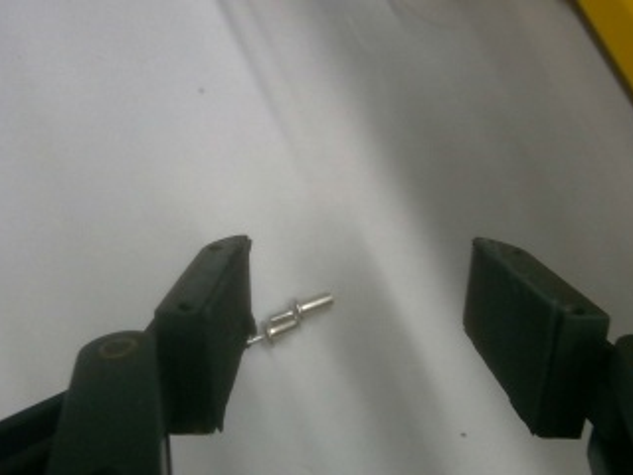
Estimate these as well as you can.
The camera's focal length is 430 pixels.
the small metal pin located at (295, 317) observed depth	14.1 cm
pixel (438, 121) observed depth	15.4 cm
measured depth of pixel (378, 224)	14.7 cm
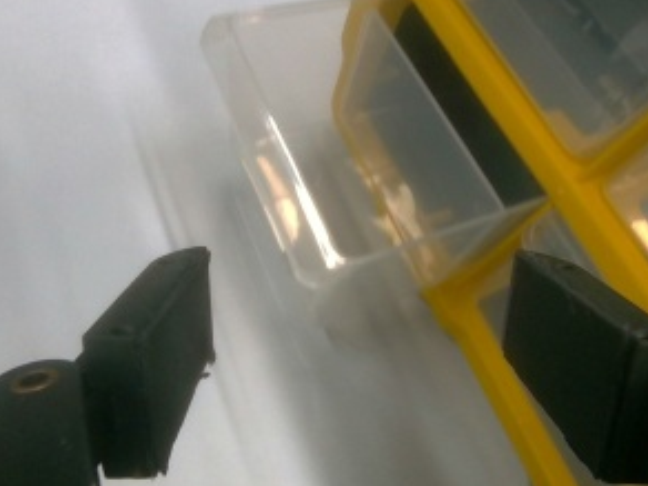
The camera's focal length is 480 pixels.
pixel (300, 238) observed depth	15.9 cm
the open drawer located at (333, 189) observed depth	28.1 cm
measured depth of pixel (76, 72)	29.1 cm
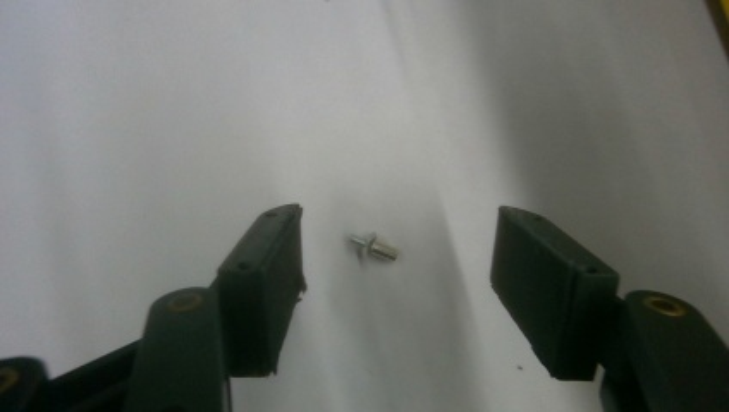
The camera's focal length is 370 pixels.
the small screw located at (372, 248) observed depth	12.5 cm
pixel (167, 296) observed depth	6.7 cm
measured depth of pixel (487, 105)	13.3 cm
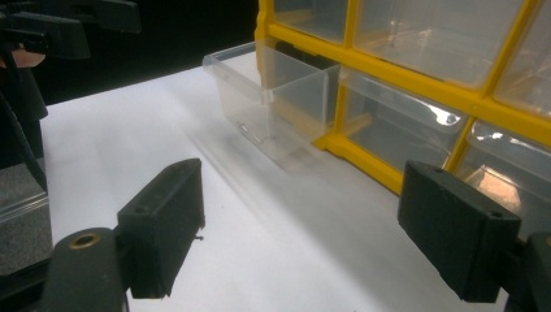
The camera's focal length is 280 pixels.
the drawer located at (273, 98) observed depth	23.8 cm
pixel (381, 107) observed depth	25.9 cm
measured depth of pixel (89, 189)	30.1 cm
